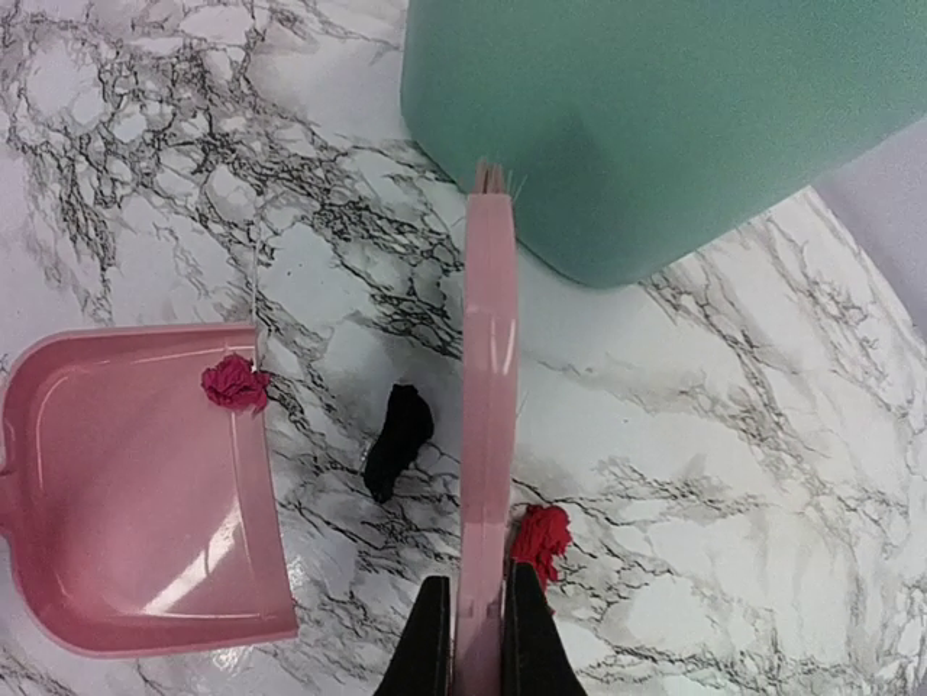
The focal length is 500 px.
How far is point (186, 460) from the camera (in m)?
0.202
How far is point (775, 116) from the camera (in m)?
0.108
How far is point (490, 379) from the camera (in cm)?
8.5
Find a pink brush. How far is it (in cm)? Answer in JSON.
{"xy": [488, 437], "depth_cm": 8.6}
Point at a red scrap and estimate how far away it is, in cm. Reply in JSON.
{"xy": [543, 541], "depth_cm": 21.9}
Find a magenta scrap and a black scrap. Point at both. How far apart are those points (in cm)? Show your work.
Magenta scrap: pixel (233, 383), depth ≈ 21.2 cm
Black scrap: pixel (399, 440), depth ≈ 22.3 cm
Difference in the image plane ≈ 7.9 cm
Depth difference = 22.3 − 21.2 = 1.1 cm
Straight-line distance = √(difference in the image plane² + depth difference²) = √(7.9² + 1.1²) = 8.0 cm
